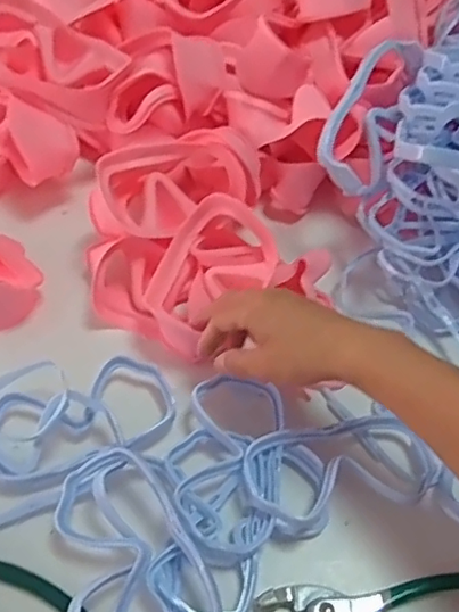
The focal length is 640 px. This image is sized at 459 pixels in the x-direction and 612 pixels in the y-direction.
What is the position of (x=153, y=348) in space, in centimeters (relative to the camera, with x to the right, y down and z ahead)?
(-6.8, 4.0, 57.6)

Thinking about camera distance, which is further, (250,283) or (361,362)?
(250,283)

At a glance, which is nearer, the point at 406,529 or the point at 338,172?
the point at 406,529

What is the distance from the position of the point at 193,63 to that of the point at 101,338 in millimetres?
268

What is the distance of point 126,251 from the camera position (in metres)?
0.588

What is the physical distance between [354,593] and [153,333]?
0.280 meters

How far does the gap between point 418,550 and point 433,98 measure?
14.64 inches

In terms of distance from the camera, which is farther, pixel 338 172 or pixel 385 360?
pixel 338 172

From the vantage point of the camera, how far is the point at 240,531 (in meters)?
0.456

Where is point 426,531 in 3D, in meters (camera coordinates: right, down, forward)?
(0.152, 0.175, 0.472)

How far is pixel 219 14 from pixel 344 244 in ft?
0.854

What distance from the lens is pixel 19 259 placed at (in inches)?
22.73

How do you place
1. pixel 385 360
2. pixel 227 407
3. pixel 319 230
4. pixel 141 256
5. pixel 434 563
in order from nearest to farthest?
pixel 385 360 → pixel 434 563 → pixel 227 407 → pixel 141 256 → pixel 319 230

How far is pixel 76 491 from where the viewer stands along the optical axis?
0.451m

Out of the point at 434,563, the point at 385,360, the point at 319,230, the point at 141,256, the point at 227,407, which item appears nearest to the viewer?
the point at 385,360

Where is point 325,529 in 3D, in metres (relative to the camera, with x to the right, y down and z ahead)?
(0.074, 0.173, 0.475)

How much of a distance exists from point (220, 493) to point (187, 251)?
8.53 inches

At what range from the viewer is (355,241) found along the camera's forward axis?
0.657 m

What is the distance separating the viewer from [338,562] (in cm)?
46.1

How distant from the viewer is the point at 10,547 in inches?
17.71

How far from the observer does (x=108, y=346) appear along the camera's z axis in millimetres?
576

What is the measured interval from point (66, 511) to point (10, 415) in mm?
122

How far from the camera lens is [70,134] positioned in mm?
631
